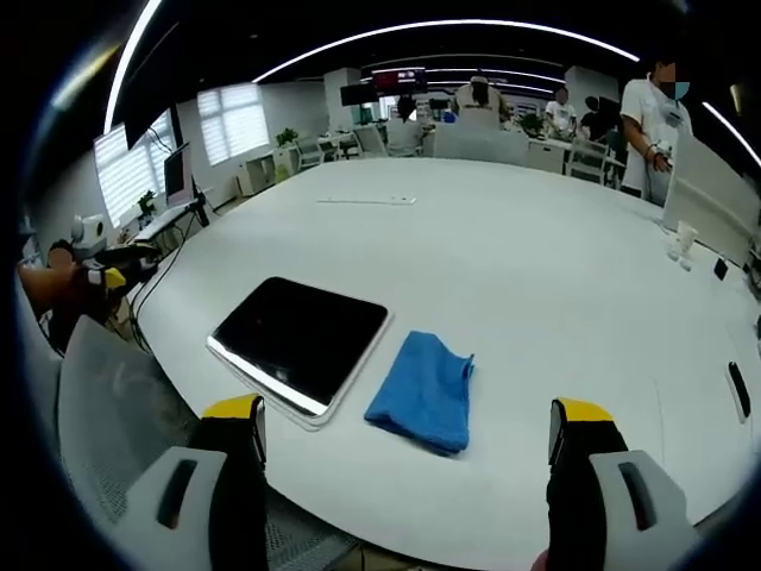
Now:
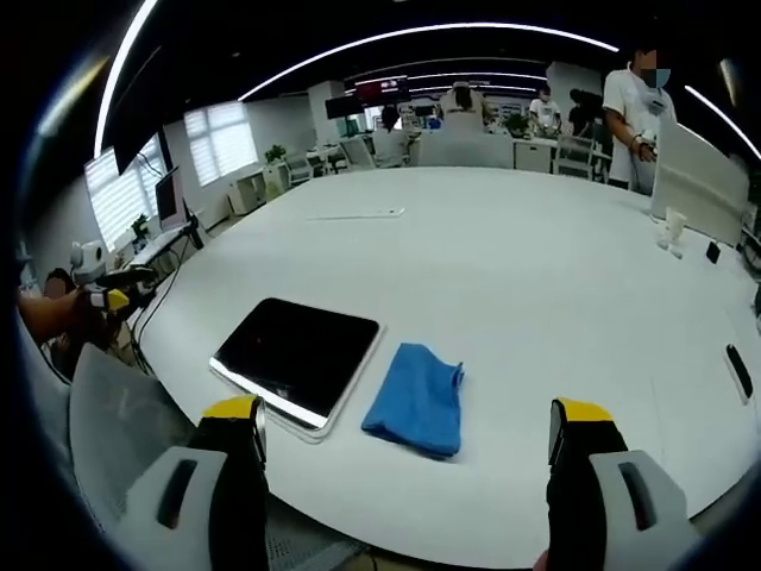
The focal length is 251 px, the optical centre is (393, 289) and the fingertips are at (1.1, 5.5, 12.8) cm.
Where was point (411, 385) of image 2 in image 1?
[419, 375]
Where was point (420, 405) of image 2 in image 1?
[428, 396]
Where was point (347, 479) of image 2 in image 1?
[346, 472]
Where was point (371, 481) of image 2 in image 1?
[371, 474]
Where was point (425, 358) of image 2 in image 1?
[435, 348]
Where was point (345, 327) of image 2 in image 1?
[352, 312]
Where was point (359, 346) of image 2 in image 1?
[366, 332]
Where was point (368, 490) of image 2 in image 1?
[367, 484]
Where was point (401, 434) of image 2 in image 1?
[406, 426]
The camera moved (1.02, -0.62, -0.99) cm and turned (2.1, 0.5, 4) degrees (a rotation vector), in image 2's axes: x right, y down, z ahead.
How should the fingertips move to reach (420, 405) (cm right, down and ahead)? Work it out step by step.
In image 1: (428, 396)
Lens distortion: small
Without the rotation = (428, 396) rotated by (-2.1, -0.5, -4) degrees = (434, 404)
Disparity in x = 434 − 420 = 14 px
Pixels from centre = 434 − 393 = 41 px
Depth = (focal length × move right − pixels from centre × move ahead) ÷ disparity = (251 × 1.02 − 41 × (-0.99)) ÷ 14 = (256.02 − (-40.59)) ÷ 14 = 296.61 ÷ 14 = 21.2 cm
Right of the camera ≈ 2.4 cm
Down from the camera ≈ 10.6 cm
From the fingertips = (right, down, depth) − fingertips = (2.4, 10.6, 21.2) − (1.1, 5.5, 12.8) = (1.3, 5.1, 8.4) cm
Between the fingers? no
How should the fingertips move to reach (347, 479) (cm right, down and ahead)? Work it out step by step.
In image 1: (346, 472)
Lens distortion: too large to triangulate
Depth by eye ≈ 16.7 cm
Right of the camera ≈ -4.0 cm
Down from the camera ≈ 16.4 cm
From the fingertips = (right, down, depth) − fingertips = (-4.0, 16.4, 16.7) − (1.1, 5.5, 12.8) = (-5.1, 10.9, 3.9) cm
Between the fingers? no
